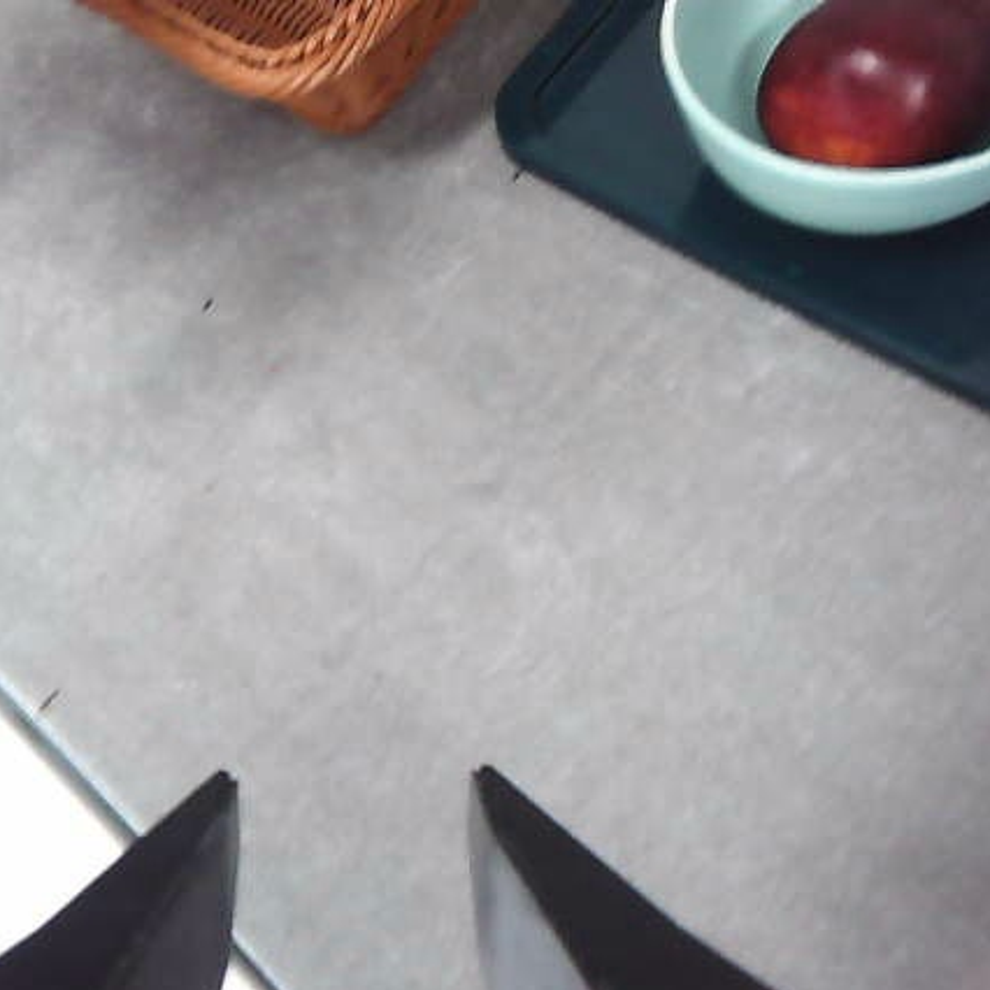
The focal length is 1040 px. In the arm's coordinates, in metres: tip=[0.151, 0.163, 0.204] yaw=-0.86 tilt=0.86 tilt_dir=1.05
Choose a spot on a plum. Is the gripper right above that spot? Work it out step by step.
Plum: at (893, 75)
Where the gripper would land: (590, 936)
Offset right in the picture ≈ 0.106 m
Offset up in the picture ≈ 0.207 m
Picture right, in the arm's axes = (cos(yaw), sin(yaw)) = (cos(-0.86), sin(-0.86)) = (0.652, -0.758)
Picture up, in the arm's axes = (-sin(yaw), cos(yaw)) = (0.758, 0.652)
Move = offset right × picture right + offset up × picture up = 0.106 × (0.652, -0.758) + 0.207 × (0.758, 0.652) = (0.226, 0.055) m
Goal = tip + move = (0.151, 0.163) + (0.226, 0.055) = (0.377, 0.218) m
Distance to move = √(0.226² + 0.055²) = 0.233 m
Lined up (within 0.02 m)? 0.233 ≥ 0.02, so no
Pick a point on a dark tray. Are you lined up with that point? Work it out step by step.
Dark tray: at (958, 293)
Where the gripper would land: (590, 936)
Offset right in the picture ≈ 0.121 m
Offset up in the picture ≈ 0.173 m
Picture right, in the arm's axes = (cos(yaw), sin(yaw)) = (cos(-0.86), sin(-0.86)) = (0.652, -0.758)
Picture up, in the arm's axes = (-sin(yaw), cos(yaw)) = (0.758, 0.652)
Move = offset right × picture right + offset up × picture up = 0.121 × (0.652, -0.758) + 0.173 × (0.758, 0.652) = (0.210, 0.021) m
Goal = tip + move = (0.151, 0.163) + (0.210, 0.021) = (0.361, 0.184) m
Distance to move = √(0.210² + 0.021²) = 0.211 m
Lined up (within 0.02 m)? 0.211 ≥ 0.02, so no
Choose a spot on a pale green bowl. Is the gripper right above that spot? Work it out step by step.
Pale green bowl: at (749, 166)
Where the gripper would land: (590, 936)
Offset right in the picture ≈ 0.067 m
Offset up in the picture ≈ 0.189 m
Picture right, in the arm's axes = (cos(yaw), sin(yaw)) = (cos(-0.86), sin(-0.86)) = (0.652, -0.758)
Picture up, in the arm's axes = (-sin(yaw), cos(yaw)) = (0.758, 0.652)
Move = offset right × picture right + offset up × picture up = 0.067 × (0.652, -0.758) + 0.189 × (0.758, 0.652) = (0.187, 0.072) m
Goal = tip + move = (0.151, 0.163) + (0.187, 0.072) = (0.338, 0.235) m
Distance to move = √(0.187² + 0.072²) = 0.200 m
Lined up (within 0.02 m)? 0.200 ≥ 0.02, so no
